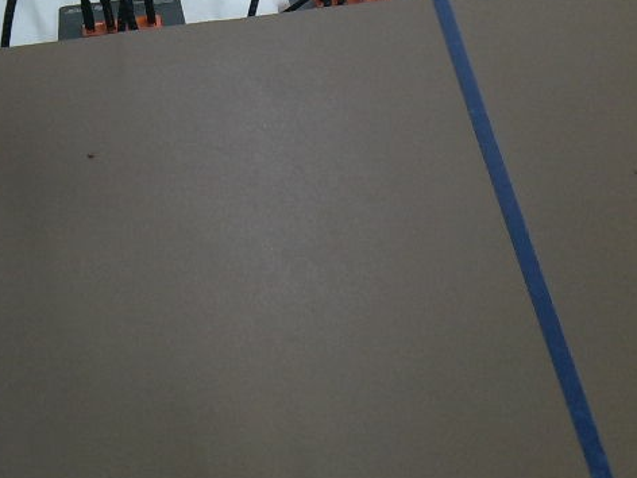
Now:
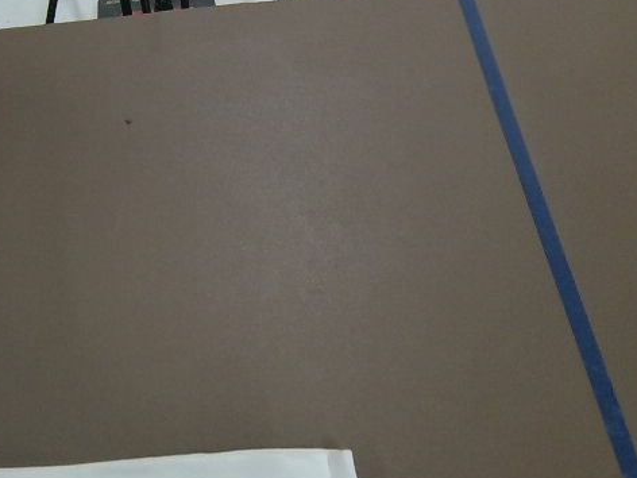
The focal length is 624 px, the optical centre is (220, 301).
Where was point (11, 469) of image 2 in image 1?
out of view
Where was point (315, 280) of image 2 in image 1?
[291, 326]
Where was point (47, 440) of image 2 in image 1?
out of view
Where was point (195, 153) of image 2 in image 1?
[162, 189]
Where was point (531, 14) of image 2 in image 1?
[511, 28]
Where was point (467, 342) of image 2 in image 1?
[449, 389]
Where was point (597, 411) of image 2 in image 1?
[582, 458]
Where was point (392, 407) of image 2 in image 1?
[373, 461]
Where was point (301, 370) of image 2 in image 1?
[278, 425]
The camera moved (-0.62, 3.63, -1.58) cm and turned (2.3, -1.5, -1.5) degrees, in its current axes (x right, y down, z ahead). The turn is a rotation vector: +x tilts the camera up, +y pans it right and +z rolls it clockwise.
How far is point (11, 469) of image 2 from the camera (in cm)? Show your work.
Same point in image 1: out of view, so can't triangulate
Depth by eye ≈ 28.5 cm
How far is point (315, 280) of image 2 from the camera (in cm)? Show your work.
Same point in image 1: (291, 326)
Lens distortion: small
With the camera's turn undone = (291, 326) rotated by (-2.3, 1.5, 1.5) degrees = (307, 353)
Shift in y = 353 − 280 = 73 px
Pixels from centre = 353 − 301 = 52 px
Depth = (focal length × move down − pixels from centre × move ahead) ÷ shift = (624 × 3.63 − 52 × (-1.58)) ÷ 73 = (2265.12 − (-82.16)) ÷ 73 = 2347.28 ÷ 73 = 32.2 cm
